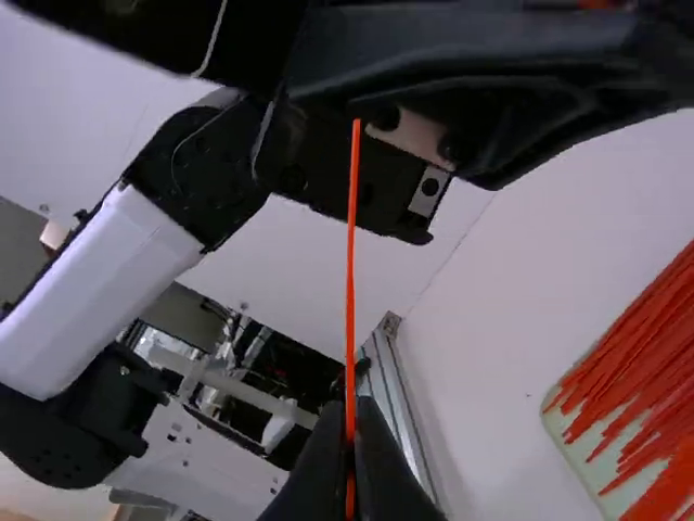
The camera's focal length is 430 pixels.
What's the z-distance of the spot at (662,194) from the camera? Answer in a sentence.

It's about 472 millimeters away.

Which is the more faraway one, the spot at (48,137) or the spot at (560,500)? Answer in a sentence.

The spot at (48,137) is the more distant one.

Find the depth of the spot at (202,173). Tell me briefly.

Close to 196 millimeters.

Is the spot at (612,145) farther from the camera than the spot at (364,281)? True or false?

False

